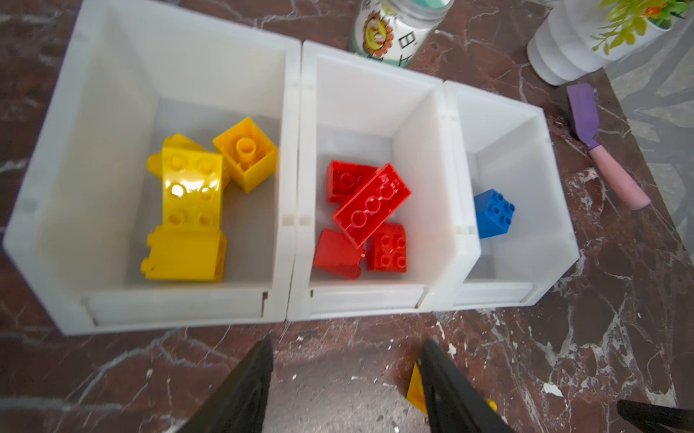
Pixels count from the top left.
Sliding the blue plastic brick at (495,211) over to the smooth white plastic bin at (165,71) would move it in the image in this vertical direction: up.
In this picture, the blue plastic brick at (495,211) is positioned, with respect to the smooth white plastic bin at (165,71), to the right.
